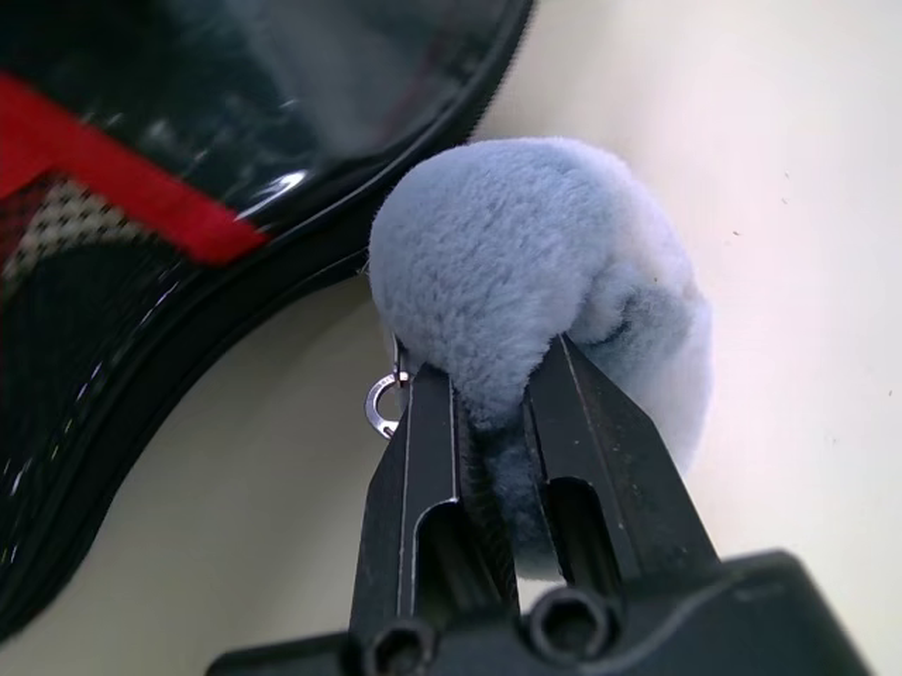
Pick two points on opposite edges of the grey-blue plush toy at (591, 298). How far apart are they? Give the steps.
True size ~ 6.3 cm
Opposite edges: (368, 249), (712, 326)
Size in pixels = sqrt((712 - 368)**2 + (326 - 249)**2) = 353 px
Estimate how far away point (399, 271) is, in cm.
8.5
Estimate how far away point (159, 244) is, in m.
0.12
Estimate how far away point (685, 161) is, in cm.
16.4
